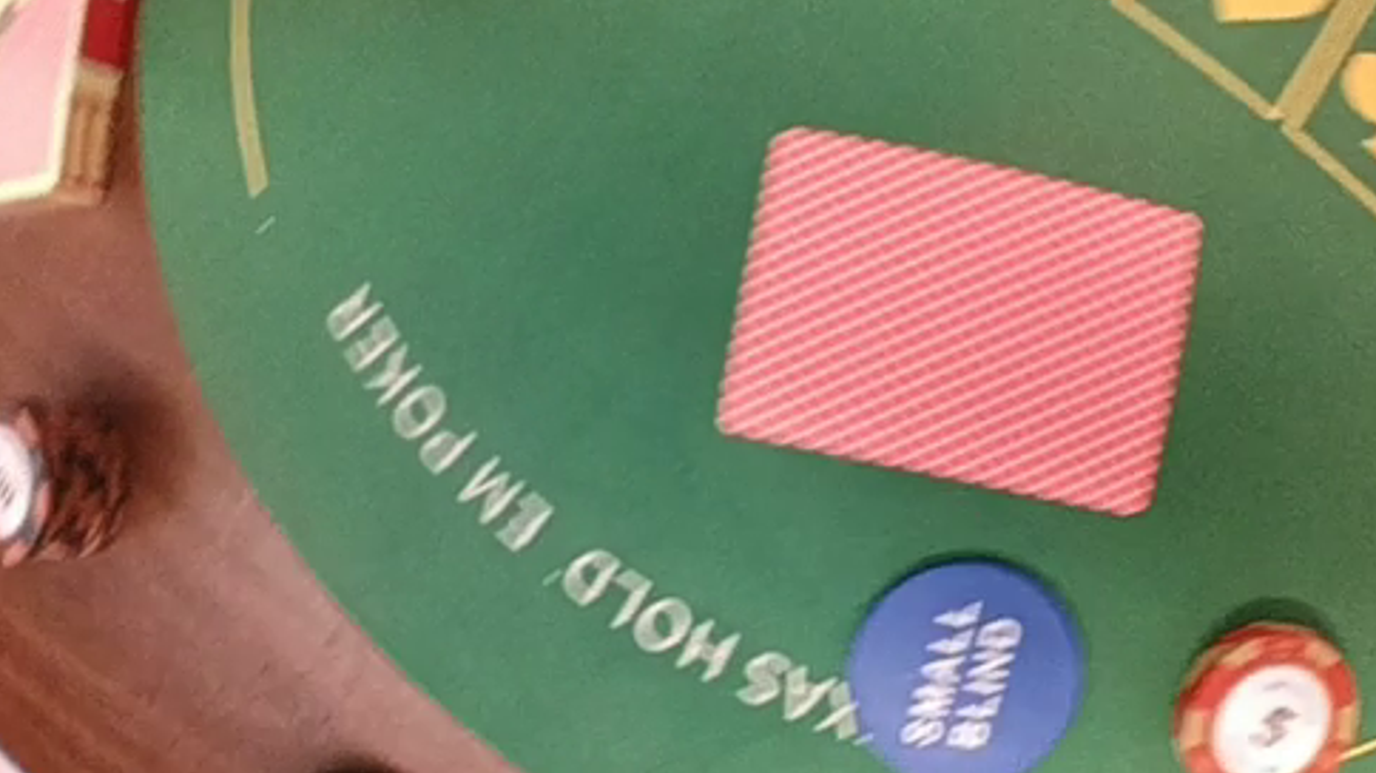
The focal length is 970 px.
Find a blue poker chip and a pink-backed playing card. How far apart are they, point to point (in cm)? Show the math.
Blue poker chip: pixel (965, 660), depth ≈ 19.1 cm
Pink-backed playing card: pixel (959, 319), depth ≈ 18.8 cm
Gap in the image plane ≈ 6.8 cm
Depth gap = 19.1 − 18.8 = 0.3 cm
Total distance = √(gap in the image plane² + depth gap²) = √(6.8² + 0.3²) = 6.8 cm
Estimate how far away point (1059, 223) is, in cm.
18.3
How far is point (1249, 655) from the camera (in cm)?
17.8
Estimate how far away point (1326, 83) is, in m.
0.172
